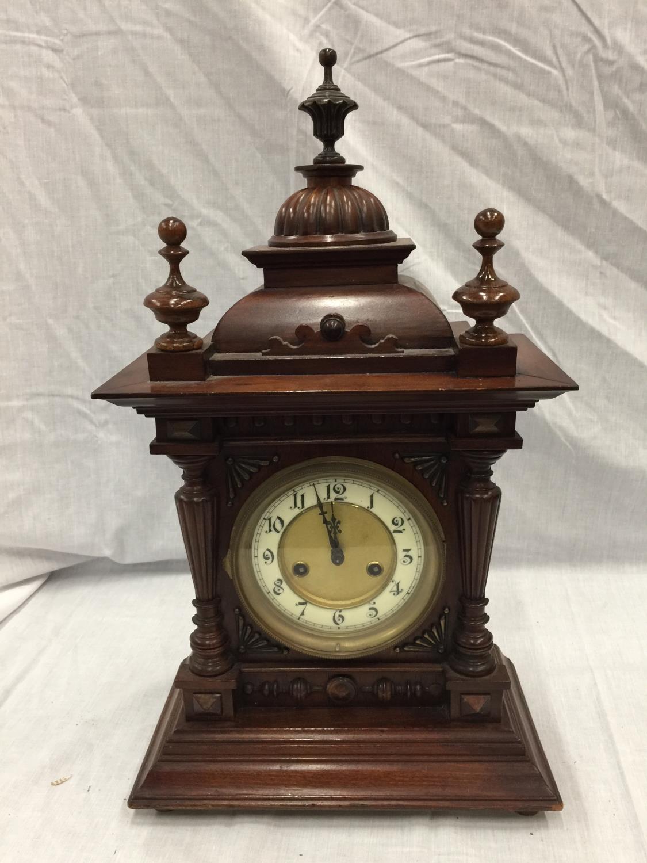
The physical length of the fluted column seen at (475,562) comes to roughly 15.1 centimeters.
Of the two objects, the wooden clock case and the carved fan ornament seen at (429,638), the larger is the wooden clock case.
The longest measurement of the clock plinth base seen at (346,759) is around 27.8 centimeters.
Edge to edge, the brass bezel spans 15.1 centimeters.
From the brass bezel seen at (353,638) to the clock plinth base seen at (346,759) it is 8.3 centimeters.
